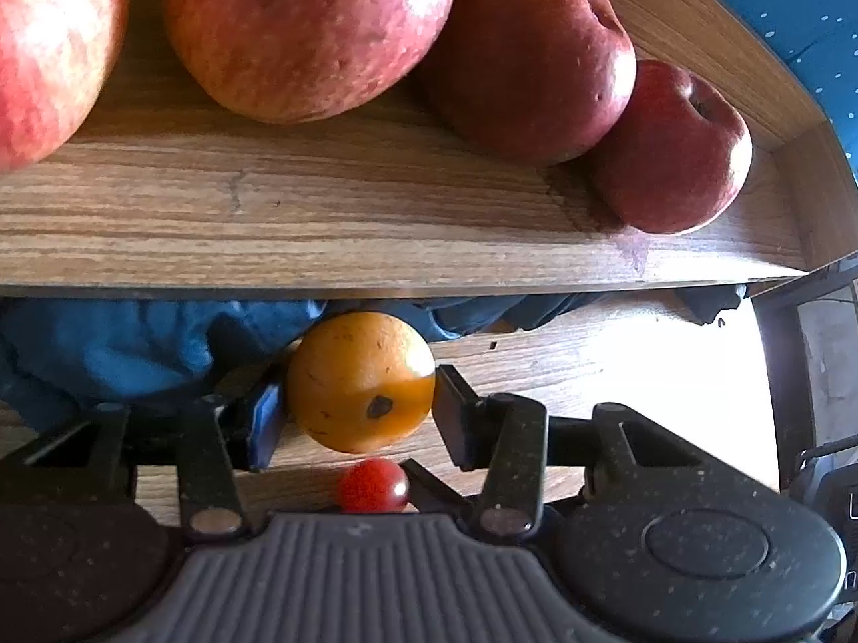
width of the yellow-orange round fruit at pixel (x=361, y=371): 4.1 centimeters.
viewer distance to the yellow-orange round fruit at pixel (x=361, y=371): 12.5 centimeters.
